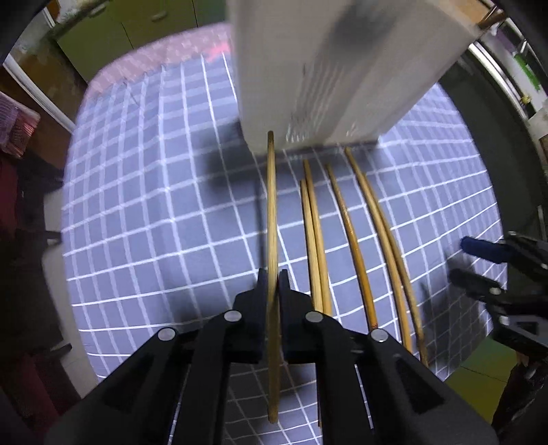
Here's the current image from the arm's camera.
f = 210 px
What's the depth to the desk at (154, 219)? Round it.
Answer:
About 15 cm.
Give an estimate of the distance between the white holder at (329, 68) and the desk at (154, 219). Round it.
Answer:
About 16 cm.
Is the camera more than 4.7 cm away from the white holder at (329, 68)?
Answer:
Yes.
